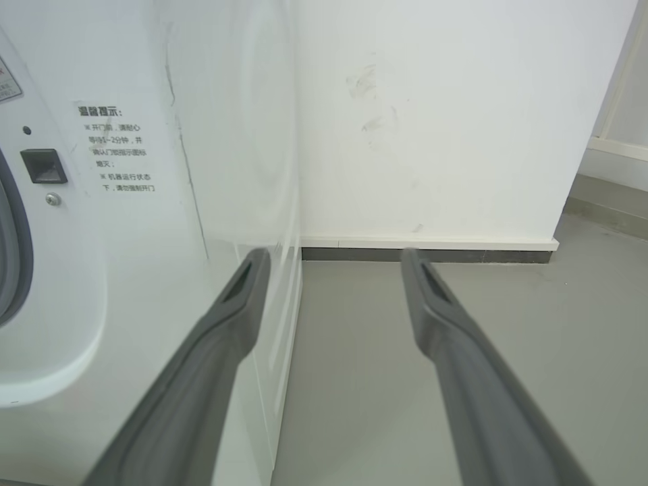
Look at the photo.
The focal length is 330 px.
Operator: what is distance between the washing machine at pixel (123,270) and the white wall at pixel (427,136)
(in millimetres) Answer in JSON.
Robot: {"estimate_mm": 716}
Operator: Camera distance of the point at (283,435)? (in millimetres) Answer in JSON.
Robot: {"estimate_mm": 543}
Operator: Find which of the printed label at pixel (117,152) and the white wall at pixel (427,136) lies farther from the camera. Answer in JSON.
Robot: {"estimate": "white wall"}
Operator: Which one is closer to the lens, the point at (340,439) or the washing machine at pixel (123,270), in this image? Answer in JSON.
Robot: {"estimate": "washing machine at pixel (123,270)"}
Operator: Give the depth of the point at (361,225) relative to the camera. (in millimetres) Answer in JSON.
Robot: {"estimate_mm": 902}
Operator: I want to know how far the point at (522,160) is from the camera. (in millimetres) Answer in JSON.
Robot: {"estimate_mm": 777}
